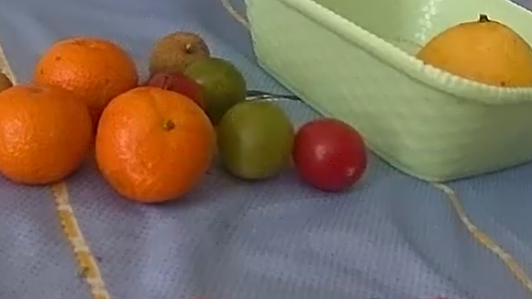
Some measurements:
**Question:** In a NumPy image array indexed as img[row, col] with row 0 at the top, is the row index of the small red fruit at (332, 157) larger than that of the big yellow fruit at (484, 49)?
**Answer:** yes

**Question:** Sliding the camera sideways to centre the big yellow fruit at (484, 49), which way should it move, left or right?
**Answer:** right

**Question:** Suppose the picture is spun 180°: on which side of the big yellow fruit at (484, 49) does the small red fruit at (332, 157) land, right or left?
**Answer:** right

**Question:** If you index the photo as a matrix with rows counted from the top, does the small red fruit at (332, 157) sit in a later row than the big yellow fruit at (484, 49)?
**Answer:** yes

